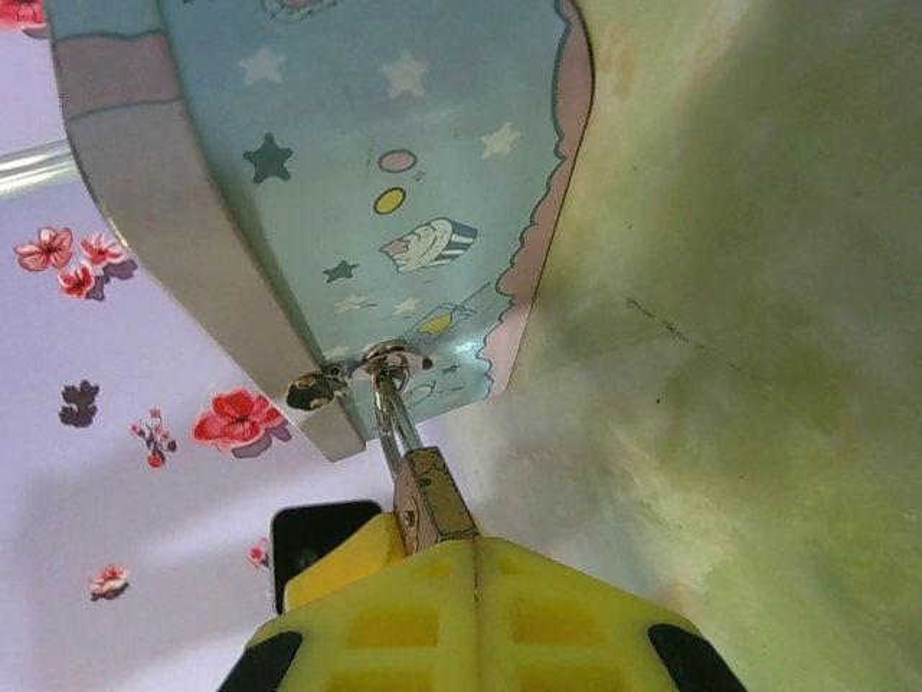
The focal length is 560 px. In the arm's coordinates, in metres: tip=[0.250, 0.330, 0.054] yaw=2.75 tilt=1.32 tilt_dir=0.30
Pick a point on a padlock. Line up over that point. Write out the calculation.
Padlock: at (428, 498)
Going straight down, the gripper lands at: (702, 479)
Gap right in the image ≈ -0.015 m
Gap up in the image ≈ -0.006 m
Image right, in the arm's axes = (cos(yaw), sin(yaw)) = (cos(2.75), sin(2.75)) = (-0.924, 0.382)
Image up, in the arm's axes = (-sin(yaw), cos(yaw)) = (-0.382, -0.924)
Move = gap right × image right + gap up × image up = -0.015 × (-0.924, 0.382) + (-0.006) × (-0.382, -0.924) = (0.016, 0.000) m
Goal = tip + move = (0.250, 0.330) + (0.016, 0.000) = (0.266, 0.330) m
Length of the move = √(0.016² + 0.000²) = 0.016 m
Lined up already (within 0.02 m)? 0.016 < 0.02, so yes
